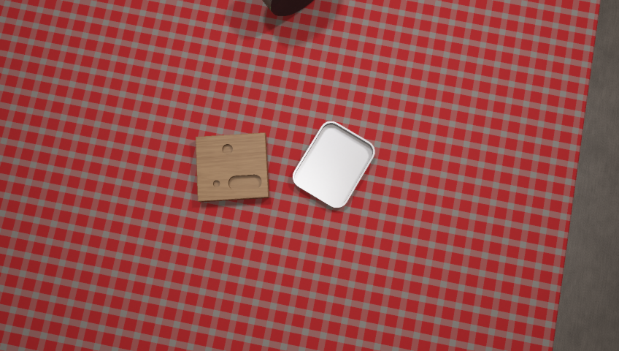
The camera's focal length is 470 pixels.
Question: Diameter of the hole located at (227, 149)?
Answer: 11 mm

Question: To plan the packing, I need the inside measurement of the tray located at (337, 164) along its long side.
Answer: 74 mm

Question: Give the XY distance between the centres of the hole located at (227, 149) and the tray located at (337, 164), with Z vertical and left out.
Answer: 111 mm

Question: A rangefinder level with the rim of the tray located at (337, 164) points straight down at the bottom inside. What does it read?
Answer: 8 mm

